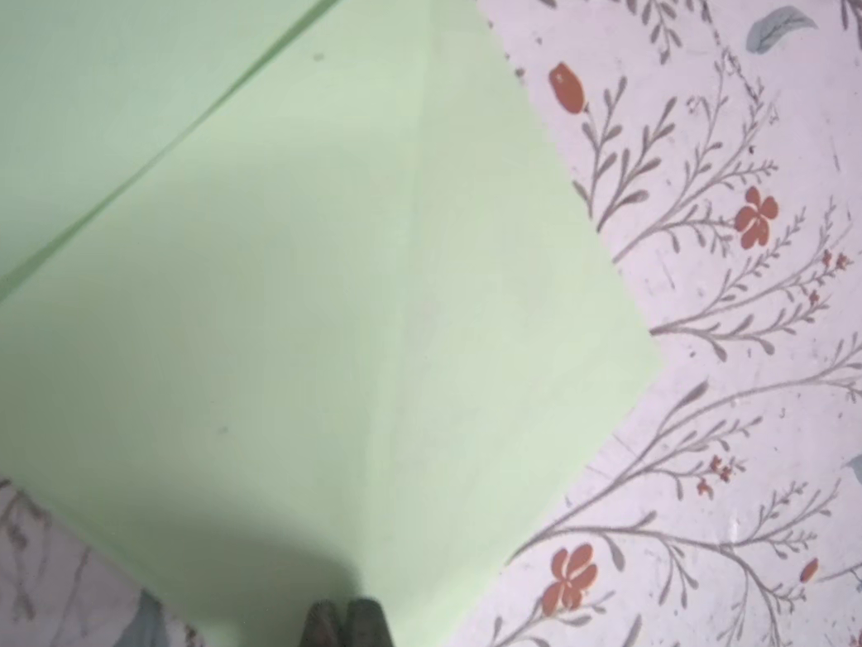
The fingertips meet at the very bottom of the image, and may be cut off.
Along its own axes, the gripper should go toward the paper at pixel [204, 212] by 0.8 inches left and 2.5 inches up.
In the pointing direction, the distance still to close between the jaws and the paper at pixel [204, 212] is 0.7 inches.
